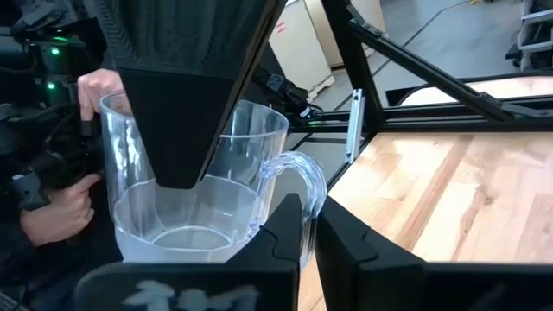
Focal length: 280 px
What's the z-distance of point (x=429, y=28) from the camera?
About 379.4 cm.

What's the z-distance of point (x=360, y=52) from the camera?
About 51.9 cm.

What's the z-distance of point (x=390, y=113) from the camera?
About 59.8 cm.

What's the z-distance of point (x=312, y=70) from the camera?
About 343.4 cm.

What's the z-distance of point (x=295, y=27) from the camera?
About 322.6 cm.

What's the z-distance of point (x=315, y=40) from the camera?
About 344.1 cm.

